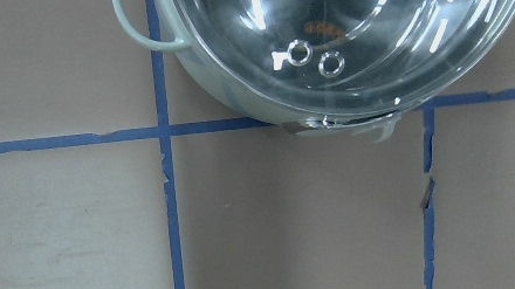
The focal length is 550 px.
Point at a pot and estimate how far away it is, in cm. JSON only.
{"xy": [322, 39], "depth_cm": 43.7}
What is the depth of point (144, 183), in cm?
50.2
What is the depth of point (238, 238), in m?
0.514
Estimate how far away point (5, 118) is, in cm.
48.6
